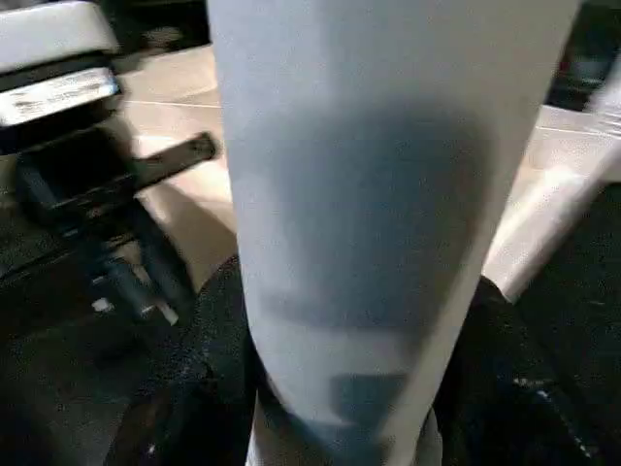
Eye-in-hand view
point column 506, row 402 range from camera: 6 centimeters
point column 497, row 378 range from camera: 7 centimeters
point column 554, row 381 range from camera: 6 centimeters
